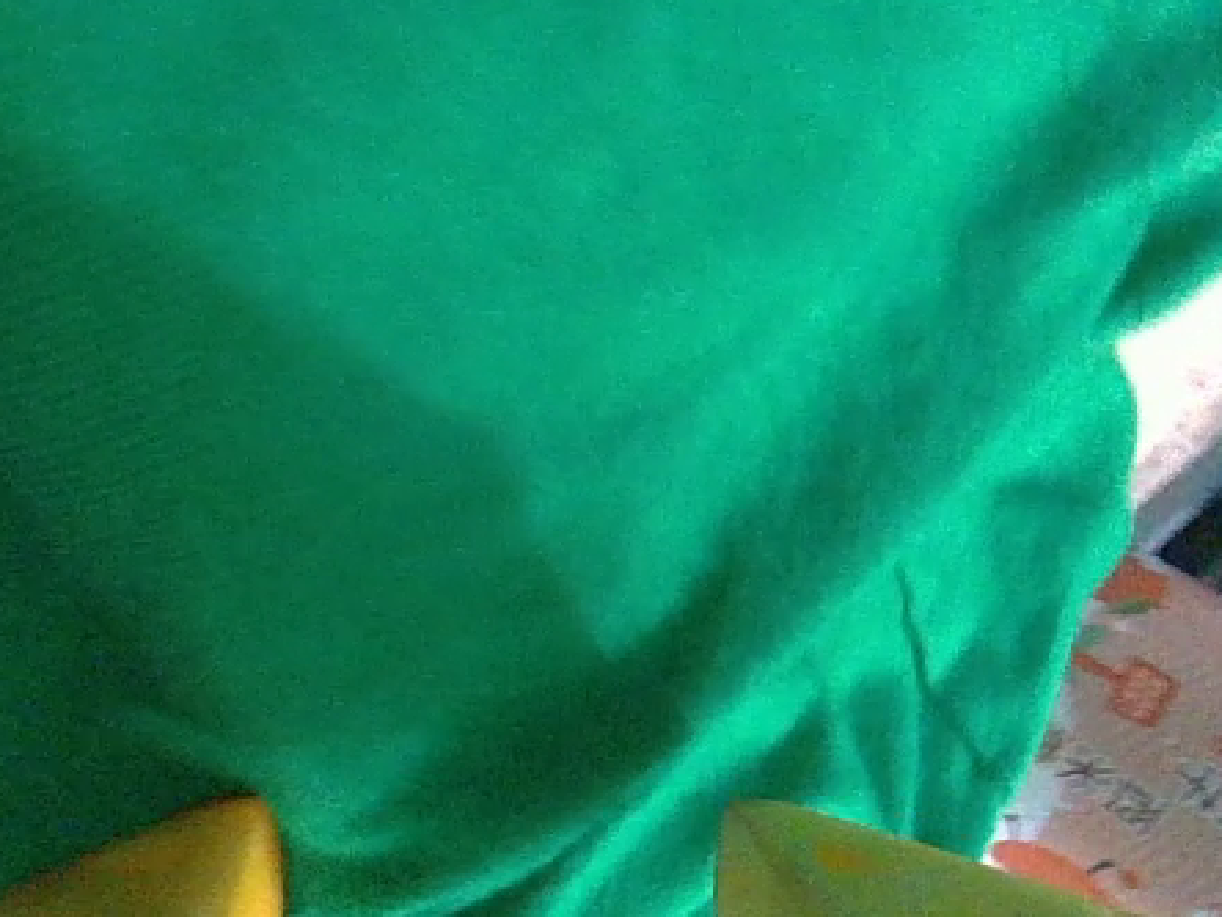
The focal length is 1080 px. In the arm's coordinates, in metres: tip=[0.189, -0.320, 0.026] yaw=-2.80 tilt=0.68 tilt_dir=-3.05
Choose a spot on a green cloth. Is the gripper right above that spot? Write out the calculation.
Green cloth: pixel (422, 356)
Going straight down, the gripper lands at: (458, 820)
Gap right in the image ≈ 0.003 m
Gap up in the image ≈ 0.044 m
Image right, in the arm's axes = (cos(yaw), sin(yaw)) = (cos(-2.80), sin(-2.80)) = (-0.942, -0.335)
Image up, in the arm's axes = (-sin(yaw), cos(yaw)) = (0.335, -0.942)
Move = gap right × image right + gap up × image up = 0.003 × (-0.942, -0.335) + 0.044 × (0.335, -0.942) = (0.012, -0.042) m
Target = tip + move = (0.189, -0.320) + (0.012, -0.042) = (0.201, -0.362) m
Distance to move = √(0.012² + (-0.042)²) = 0.044 m
Lined up (within 0.02 m)? 0.044 ≥ 0.02, so no
